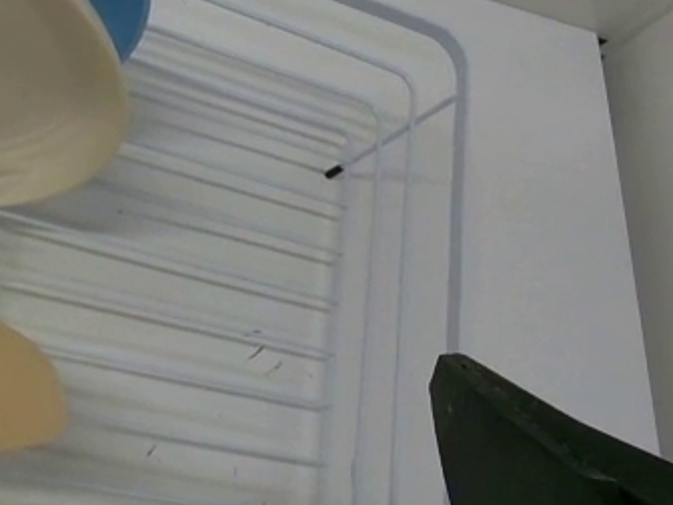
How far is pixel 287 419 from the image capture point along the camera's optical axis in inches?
17.06

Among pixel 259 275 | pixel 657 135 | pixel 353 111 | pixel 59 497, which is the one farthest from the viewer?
pixel 657 135

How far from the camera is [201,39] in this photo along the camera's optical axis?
19.10 inches

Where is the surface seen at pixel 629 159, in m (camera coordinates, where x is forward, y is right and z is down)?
(0.654, 0.229, -0.073)

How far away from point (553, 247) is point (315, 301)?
0.638 ft

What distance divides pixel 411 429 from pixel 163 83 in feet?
0.83

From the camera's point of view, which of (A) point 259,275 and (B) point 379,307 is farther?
(B) point 379,307

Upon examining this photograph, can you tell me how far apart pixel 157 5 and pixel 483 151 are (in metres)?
0.24

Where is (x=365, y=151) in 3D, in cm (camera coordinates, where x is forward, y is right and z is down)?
(51.7, 1.7, -6.5)

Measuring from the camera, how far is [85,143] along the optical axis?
0.33 metres

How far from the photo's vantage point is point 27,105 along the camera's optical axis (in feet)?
1.06

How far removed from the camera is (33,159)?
1.144 feet

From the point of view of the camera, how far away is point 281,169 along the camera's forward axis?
484 millimetres

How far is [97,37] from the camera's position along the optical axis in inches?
10.57

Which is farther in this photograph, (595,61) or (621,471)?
(595,61)

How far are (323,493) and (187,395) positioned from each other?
0.09 m

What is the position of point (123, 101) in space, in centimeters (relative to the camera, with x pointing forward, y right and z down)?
(29.7, -8.2, -5.8)

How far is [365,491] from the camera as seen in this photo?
0.44 m

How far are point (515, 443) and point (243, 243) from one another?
35.9 cm

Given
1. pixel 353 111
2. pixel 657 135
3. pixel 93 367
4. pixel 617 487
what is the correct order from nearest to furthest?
1. pixel 617 487
2. pixel 93 367
3. pixel 353 111
4. pixel 657 135

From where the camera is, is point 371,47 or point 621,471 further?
point 371,47

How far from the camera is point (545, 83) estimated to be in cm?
62.1

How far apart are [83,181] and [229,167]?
0.433 feet
